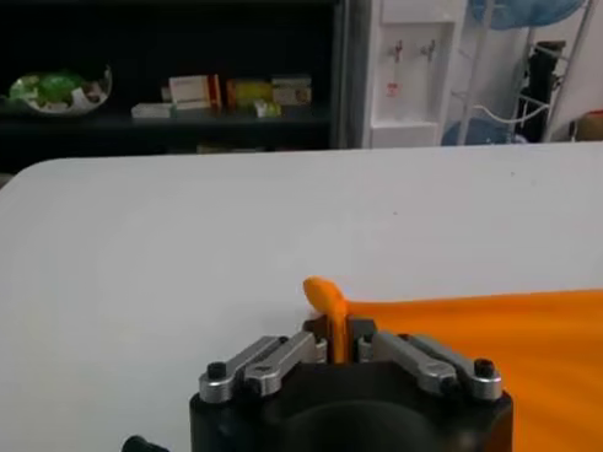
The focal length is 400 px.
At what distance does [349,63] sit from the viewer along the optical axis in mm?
1411

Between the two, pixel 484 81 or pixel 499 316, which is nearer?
pixel 499 316

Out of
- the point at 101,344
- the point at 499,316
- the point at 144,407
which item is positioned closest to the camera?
the point at 144,407

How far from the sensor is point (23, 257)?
28.6 centimetres

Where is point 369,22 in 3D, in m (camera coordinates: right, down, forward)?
(0.204, -0.610, 1.204)

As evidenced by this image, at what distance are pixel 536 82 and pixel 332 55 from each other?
0.835 meters

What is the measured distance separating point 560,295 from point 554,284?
0.014m

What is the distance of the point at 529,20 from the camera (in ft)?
4.046

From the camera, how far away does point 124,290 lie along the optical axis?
256mm

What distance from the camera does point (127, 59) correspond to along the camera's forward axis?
152.9 cm

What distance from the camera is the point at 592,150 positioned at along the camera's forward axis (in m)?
0.407

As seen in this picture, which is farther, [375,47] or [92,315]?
[375,47]

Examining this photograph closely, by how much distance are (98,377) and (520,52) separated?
6.316ft

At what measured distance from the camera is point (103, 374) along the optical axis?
20.7 centimetres

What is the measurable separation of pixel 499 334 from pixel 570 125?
81.51 inches

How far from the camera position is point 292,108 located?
4.987ft

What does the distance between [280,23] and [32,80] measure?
86.4 centimetres

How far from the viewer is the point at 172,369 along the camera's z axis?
208 mm

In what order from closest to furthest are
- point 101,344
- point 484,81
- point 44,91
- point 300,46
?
point 101,344 → point 44,91 → point 300,46 → point 484,81

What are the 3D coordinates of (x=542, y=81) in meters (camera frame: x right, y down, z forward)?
(0.957, -0.573, 1.556)

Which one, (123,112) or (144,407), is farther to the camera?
(123,112)

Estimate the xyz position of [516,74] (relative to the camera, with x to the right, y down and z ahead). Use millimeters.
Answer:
(920, -648, 1682)

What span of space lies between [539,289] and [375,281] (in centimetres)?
10.4
